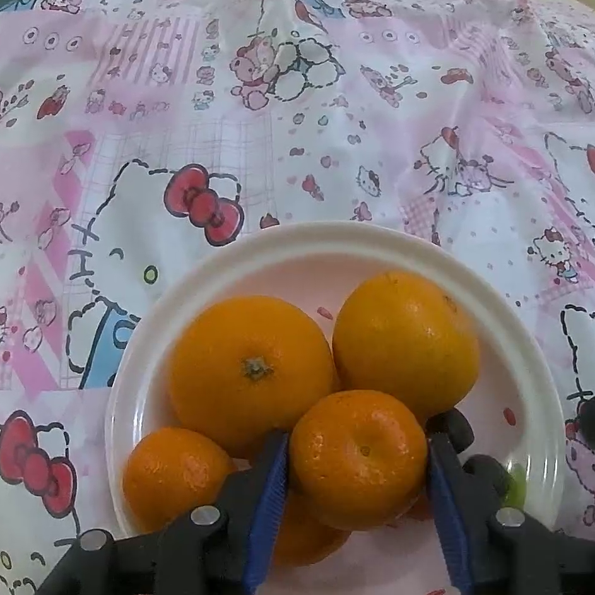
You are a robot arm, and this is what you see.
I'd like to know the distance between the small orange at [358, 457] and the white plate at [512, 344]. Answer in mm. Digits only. 115
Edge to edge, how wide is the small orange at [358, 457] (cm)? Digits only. 3.9
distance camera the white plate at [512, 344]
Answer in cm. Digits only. 18.2
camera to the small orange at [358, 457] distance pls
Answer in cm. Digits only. 10.1
